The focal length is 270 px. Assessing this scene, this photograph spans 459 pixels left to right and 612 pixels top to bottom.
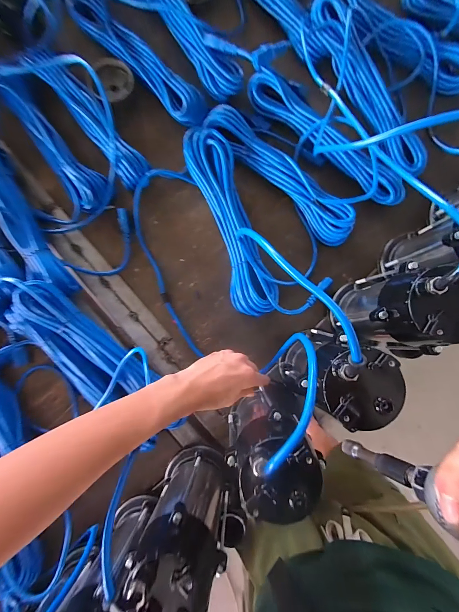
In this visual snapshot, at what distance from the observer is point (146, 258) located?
544 millimetres

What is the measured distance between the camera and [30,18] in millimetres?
543

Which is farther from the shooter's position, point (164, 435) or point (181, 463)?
point (164, 435)

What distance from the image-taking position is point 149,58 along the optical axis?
53.7 centimetres

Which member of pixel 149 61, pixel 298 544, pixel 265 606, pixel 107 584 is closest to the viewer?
pixel 107 584

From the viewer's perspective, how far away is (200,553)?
1.038ft

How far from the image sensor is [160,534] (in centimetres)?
32.8

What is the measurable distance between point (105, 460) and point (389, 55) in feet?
2.68

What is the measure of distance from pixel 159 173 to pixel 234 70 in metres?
0.25

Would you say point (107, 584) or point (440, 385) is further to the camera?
point (440, 385)

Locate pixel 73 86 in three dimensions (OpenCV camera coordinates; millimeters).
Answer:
(-308, -432, 539)

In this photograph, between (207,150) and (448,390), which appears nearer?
(207,150)

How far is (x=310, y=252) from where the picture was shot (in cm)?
53.0

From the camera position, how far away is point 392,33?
1.726 ft

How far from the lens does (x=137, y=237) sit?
0.54 metres

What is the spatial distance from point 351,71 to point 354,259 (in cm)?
34.7

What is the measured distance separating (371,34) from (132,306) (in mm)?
701

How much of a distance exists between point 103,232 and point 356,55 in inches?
22.66

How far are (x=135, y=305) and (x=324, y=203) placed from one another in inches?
15.93

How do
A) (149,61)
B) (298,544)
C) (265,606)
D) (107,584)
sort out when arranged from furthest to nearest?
(149,61) → (298,544) → (265,606) → (107,584)

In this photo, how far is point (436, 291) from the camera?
27.3 centimetres

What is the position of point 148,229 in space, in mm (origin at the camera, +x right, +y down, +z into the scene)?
(-162, -154, 548)

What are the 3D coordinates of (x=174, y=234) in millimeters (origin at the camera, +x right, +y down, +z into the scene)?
(-111, -143, 552)
